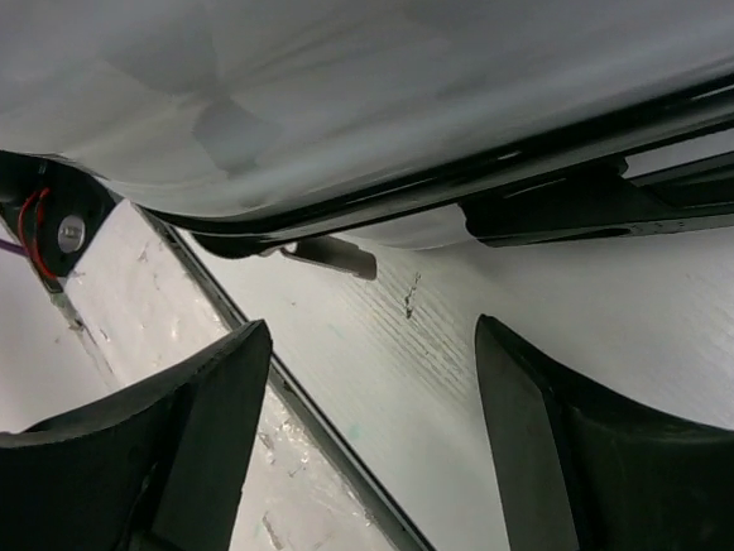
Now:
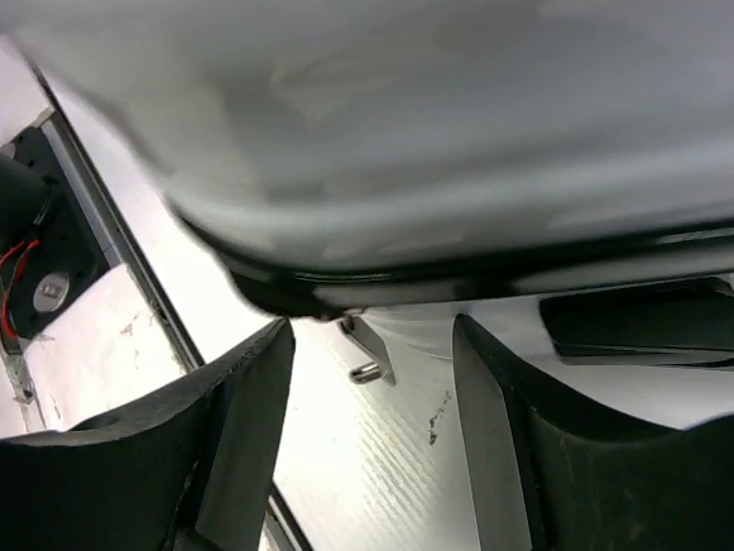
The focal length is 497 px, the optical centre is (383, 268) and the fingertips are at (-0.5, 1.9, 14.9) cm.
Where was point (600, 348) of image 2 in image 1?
[513, 231]
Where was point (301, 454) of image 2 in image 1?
[303, 341]
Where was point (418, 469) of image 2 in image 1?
[399, 340]
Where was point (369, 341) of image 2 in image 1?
[341, 249]
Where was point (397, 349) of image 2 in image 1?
[370, 247]
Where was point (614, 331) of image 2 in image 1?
[521, 220]
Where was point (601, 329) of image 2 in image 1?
[513, 216]
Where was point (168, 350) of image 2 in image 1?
[181, 269]
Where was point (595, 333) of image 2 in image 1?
[508, 219]
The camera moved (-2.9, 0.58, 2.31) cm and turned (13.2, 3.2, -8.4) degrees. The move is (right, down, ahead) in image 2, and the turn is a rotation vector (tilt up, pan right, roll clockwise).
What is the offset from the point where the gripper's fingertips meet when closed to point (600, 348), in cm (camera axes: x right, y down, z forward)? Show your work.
Same point in image 1: (513, 231)
Lens distortion: small
Corrected for the turn = (513, 231) rotated by (-13.2, -3.2, 8.4) degrees = (481, 363)
Disparity in x = 481 - 600 = -119 px
Pixels from centre = 481 - 383 = 98 px
Depth = (focal length * move right - pixels from centre * move ahead) / disparity = (497 * (-2.9) - 98 * 2.31) / (-119) = (-1441.3 - 226.38) / (-119) = -1667.68 / (-119) = 14.0 cm
Right of the camera = (x - centre x) * depth / focal length = (600 - 383) * 14.0 / 497 = 6.1 cm
Down from the camera = (y - centre y) * depth / focal length = (348 - 268) * 14.0 / 497 = 2.3 cm
From the fingertips = (right, down, depth) - fingertips = (6.1, 2.3, 14.0) - (-0.5, 1.9, 14.9) = (6.6, 0.4, -0.9) cm
If I closed now, would that point be between the fingertips? no
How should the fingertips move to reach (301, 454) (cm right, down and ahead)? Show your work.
Same point in image 1: (303, 341)
Lens distortion: small
Corrected for the turn = (303, 341) rotated by (-13.2, -3.2, 8.4) degrees = (249, 450)
Disparity in x = 249 - 301 = -52 px
Pixels from centre = 249 - 383 = -134 px
Depth = (focal length * move right - pixels from centre * move ahead) / disparity = (497 * (-2.9) - (-134) * 2.31) / (-52) = (-1441.3 - (-309.54)) / (-52) = -1131.76 / (-52) = 21.8 cm
Right of the camera = (x - centre x) * depth / focal length = (301 - 383) * 21.8 / 497 = -3.6 cm
Down from the camera = (y - centre y) * depth / focal length = (454 - 268) * 21.8 / 497 = 8.2 cm
From the fingertips = (right, down, depth) - fingertips = (-3.6, 8.2, 21.8) - (-0.5, 1.9, 14.9) = (-3.1, 6.3, 6.9) cm
If I closed now, would that point be between the fingertips? no
